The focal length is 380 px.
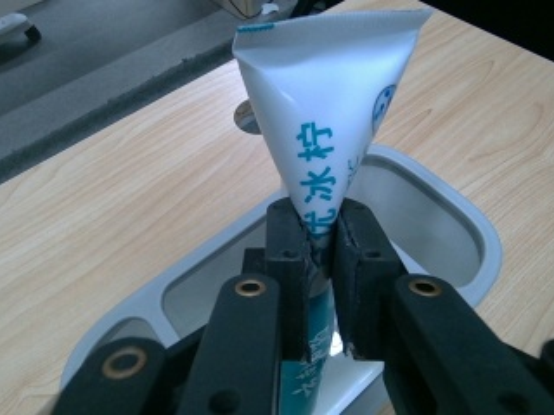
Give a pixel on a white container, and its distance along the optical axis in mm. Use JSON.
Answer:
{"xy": [463, 227], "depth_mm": 141}

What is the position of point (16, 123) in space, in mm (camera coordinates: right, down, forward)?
(-858, -277, 1228)

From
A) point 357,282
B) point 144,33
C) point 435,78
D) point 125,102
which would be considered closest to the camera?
point 357,282

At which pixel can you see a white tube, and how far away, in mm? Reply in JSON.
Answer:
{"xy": [331, 111], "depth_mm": 79}

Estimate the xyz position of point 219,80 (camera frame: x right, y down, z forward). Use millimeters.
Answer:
(-57, -124, 367)

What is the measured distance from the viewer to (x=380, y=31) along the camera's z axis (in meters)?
0.077

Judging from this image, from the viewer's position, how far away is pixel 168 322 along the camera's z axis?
127mm

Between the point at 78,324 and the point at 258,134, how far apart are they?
19.8 centimetres

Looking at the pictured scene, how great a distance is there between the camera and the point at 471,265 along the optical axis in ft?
0.436

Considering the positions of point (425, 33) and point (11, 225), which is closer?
point (11, 225)

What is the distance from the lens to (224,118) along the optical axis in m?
0.337

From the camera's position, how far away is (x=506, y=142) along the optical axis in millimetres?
303

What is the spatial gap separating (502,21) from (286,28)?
4.414 feet

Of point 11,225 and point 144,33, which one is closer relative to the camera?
point 11,225

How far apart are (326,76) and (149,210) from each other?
237mm

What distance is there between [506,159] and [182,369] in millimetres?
309

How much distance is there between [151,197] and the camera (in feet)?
0.960

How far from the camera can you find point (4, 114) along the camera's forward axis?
1256 mm

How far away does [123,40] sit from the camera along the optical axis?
1.458 meters
